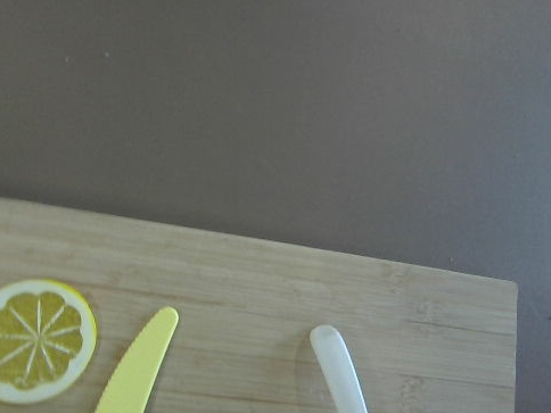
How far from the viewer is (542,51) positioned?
39.6 cm

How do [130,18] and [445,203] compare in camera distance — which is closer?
[130,18]

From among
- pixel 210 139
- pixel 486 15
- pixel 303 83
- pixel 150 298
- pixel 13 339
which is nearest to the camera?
pixel 13 339

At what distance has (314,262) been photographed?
0.306 m

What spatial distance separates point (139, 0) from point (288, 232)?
0.556 feet

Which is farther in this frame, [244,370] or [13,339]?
[244,370]

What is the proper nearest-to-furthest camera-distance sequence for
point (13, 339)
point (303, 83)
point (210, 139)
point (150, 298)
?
point (13, 339) < point (150, 298) < point (210, 139) < point (303, 83)

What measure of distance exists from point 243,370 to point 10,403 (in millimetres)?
112

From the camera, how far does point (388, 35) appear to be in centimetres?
36.3

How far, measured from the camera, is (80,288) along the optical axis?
0.884 ft

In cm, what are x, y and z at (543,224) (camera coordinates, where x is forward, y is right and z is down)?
(36.6, 18.5, 1.3)

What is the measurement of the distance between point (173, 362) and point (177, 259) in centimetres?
5.2

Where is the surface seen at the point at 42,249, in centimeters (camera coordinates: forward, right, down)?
(26.8, -11.7, 2.2)

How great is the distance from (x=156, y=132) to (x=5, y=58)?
9.2cm

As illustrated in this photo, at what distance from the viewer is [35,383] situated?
0.252m

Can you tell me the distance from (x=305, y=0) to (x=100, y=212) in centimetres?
19.3

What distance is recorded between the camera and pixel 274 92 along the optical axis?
334 millimetres

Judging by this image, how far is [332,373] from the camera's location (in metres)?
0.287

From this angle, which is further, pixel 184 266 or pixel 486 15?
pixel 486 15

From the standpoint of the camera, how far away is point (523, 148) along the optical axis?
1.227 feet

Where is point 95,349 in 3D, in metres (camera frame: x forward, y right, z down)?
(0.266, -0.090, 0.071)

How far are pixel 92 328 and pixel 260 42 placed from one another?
198 mm

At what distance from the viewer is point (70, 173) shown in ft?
0.960
